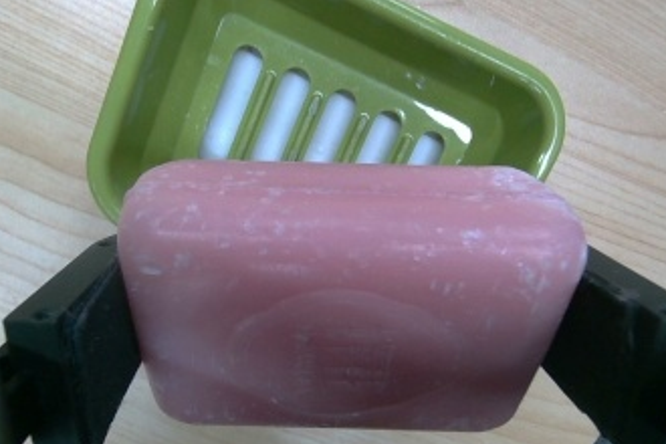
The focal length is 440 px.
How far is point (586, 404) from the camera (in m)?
0.074
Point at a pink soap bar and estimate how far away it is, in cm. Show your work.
Position in the image: (352, 291)
Edge pixels: (128, 290), (568, 301)
Span in the image = sqrt((568 - 128)^2 + (301 - 290)^2) = 440 px
Actual span ≈ 7.1 cm
Depth = focal length * actual span / span in the image = 440 * 7.1 / 440 = 7.1 cm
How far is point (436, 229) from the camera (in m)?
0.064
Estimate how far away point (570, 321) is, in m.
0.075
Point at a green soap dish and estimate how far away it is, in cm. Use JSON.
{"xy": [340, 79], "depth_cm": 14.8}
